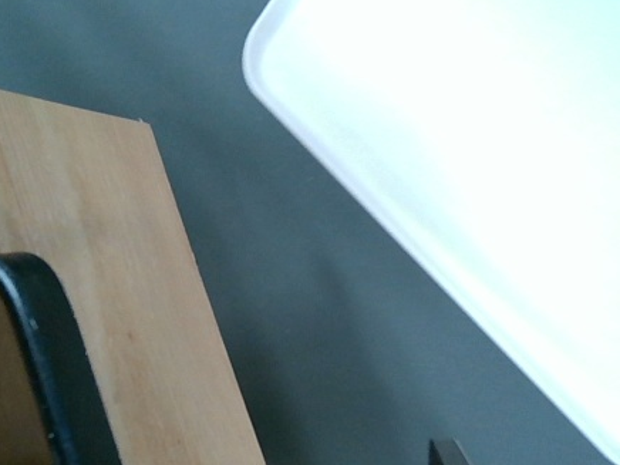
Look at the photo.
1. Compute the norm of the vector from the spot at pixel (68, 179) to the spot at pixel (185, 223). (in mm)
234
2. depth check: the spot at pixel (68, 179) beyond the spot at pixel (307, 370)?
No
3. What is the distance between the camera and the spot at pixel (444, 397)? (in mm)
351
